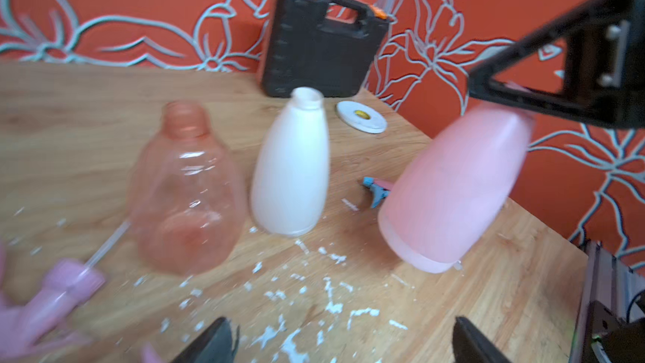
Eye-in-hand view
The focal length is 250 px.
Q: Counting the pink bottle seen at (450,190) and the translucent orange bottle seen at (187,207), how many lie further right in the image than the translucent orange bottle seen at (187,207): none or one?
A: one
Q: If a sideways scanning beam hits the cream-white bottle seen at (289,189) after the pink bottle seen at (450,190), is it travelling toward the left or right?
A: left
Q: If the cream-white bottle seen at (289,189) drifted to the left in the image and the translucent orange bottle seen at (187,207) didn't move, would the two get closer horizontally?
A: yes
